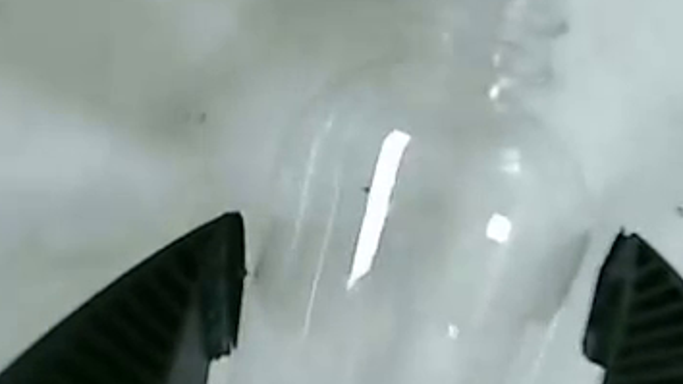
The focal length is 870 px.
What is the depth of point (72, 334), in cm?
10.8
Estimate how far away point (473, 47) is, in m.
0.136
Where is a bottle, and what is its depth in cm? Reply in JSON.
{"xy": [425, 242], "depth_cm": 14.7}
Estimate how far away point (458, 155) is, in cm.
14.2
